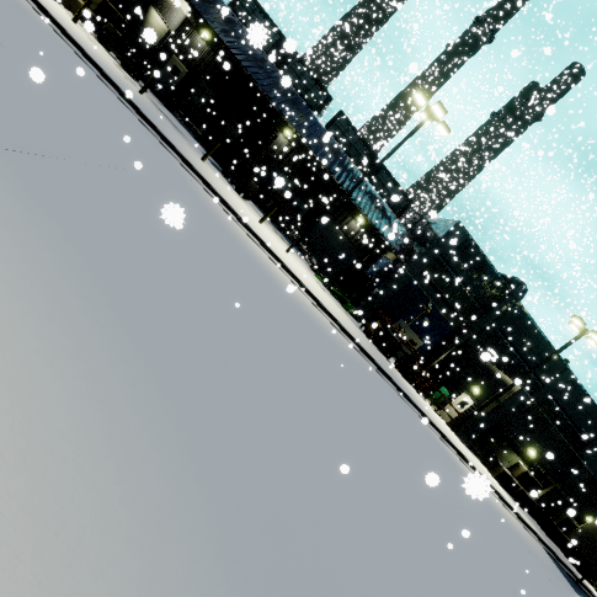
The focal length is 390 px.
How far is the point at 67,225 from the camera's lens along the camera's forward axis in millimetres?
4665

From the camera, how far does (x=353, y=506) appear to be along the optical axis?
5.23 metres

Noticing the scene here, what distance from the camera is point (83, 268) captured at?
423 cm

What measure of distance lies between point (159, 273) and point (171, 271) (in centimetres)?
49

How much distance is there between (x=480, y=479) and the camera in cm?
222

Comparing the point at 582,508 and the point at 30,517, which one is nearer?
the point at 30,517

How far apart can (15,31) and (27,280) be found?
381 inches

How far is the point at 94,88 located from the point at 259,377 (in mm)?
11472

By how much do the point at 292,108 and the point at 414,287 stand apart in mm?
16113

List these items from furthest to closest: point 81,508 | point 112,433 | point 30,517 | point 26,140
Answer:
point 26,140
point 112,433
point 81,508
point 30,517

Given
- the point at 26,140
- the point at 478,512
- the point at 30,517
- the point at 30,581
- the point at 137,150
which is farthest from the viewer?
the point at 478,512

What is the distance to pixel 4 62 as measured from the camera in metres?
7.36

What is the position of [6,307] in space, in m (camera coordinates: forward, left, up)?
(2.97, 2.20, -0.08)

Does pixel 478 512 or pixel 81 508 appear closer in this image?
pixel 81 508

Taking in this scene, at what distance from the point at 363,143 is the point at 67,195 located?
35913 mm

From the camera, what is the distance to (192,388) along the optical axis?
13.7 feet

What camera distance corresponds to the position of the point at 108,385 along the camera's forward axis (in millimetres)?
3195

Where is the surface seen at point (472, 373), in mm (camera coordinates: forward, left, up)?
(28271, -12599, -5546)

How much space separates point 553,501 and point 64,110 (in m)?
33.9

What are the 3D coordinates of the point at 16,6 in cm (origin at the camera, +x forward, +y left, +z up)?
(1205, 805, 825)

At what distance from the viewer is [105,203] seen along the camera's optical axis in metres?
6.19

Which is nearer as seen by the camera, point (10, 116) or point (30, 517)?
point (30, 517)

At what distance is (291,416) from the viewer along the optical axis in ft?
19.1
